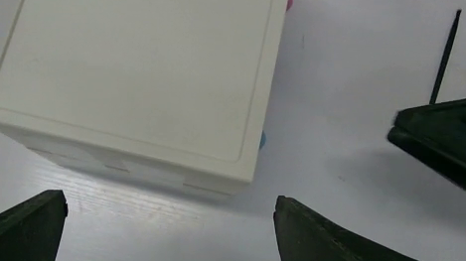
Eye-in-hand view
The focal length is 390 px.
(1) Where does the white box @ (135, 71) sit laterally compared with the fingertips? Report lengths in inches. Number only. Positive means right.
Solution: -0.9
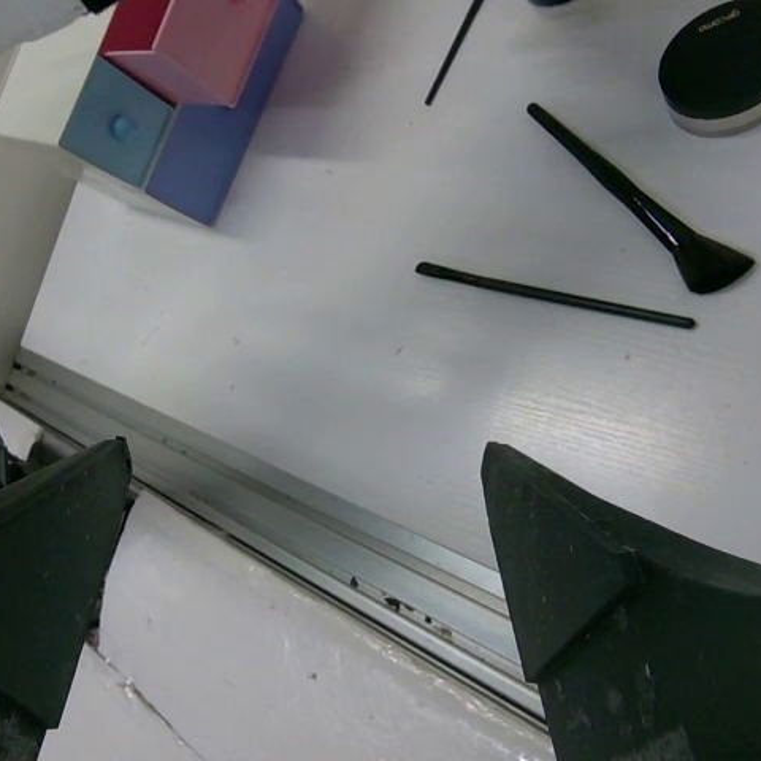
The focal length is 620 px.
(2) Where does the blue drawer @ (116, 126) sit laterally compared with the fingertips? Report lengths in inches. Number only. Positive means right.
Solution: -6.5
